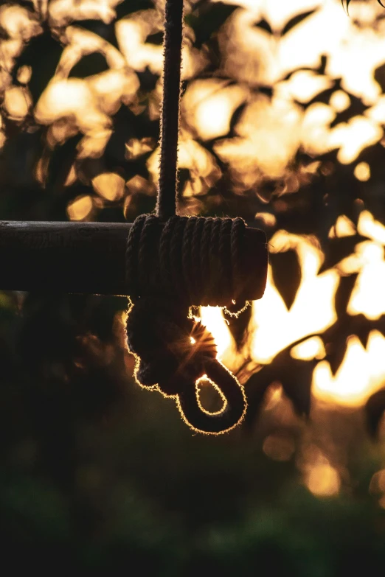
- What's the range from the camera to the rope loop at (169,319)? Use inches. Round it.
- Approx. 18 inches
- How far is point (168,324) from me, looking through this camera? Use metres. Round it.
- Approx. 0.46 metres
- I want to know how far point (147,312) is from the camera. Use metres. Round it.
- Approx. 0.46 metres
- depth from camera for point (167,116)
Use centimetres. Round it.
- Approx. 48 centimetres
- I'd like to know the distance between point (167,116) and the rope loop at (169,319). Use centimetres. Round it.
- Approx. 11 centimetres
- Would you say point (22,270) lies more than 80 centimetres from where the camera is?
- No
